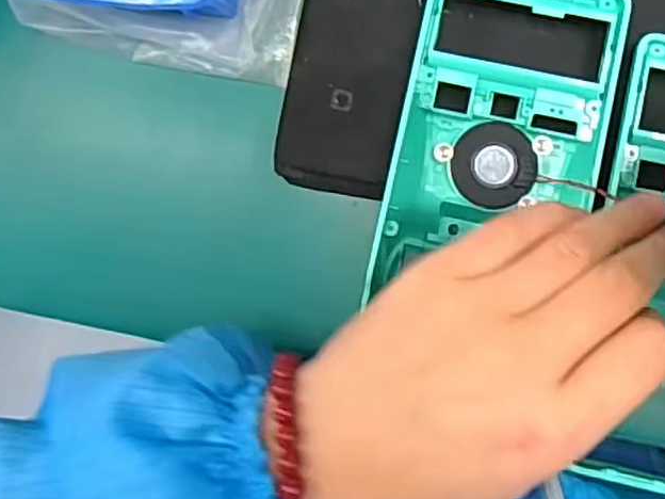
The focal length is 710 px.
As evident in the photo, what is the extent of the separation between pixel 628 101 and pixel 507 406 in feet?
0.41

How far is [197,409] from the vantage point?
0.826 feet

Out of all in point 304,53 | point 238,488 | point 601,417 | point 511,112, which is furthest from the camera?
point 304,53

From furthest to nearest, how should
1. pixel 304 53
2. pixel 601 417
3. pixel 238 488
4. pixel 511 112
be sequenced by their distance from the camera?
1. pixel 304 53
2. pixel 511 112
3. pixel 238 488
4. pixel 601 417

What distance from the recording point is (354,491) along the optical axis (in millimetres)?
240

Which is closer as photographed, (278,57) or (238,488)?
(238,488)

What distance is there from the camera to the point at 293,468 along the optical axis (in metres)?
0.24

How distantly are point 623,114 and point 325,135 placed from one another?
125mm

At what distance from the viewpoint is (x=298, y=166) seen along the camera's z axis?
314 mm

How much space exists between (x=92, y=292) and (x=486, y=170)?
37.2 centimetres

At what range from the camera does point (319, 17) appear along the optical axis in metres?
0.30

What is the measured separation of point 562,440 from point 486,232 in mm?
67

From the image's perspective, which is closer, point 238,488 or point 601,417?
point 601,417

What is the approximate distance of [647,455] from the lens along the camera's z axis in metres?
0.41

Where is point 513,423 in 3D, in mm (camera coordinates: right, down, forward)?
(56, 51, 220)

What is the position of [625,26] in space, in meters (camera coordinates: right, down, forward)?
(0.115, -0.087, 0.256)

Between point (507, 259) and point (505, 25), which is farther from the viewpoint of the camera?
point (505, 25)

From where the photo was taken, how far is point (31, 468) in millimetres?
270

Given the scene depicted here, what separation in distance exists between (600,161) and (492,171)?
0.04 metres

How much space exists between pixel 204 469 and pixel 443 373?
7.9 cm

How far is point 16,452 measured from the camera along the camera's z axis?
0.912 feet

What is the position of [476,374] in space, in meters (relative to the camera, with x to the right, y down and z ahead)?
(0.046, 0.037, 0.225)

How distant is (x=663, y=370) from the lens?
0.725 feet
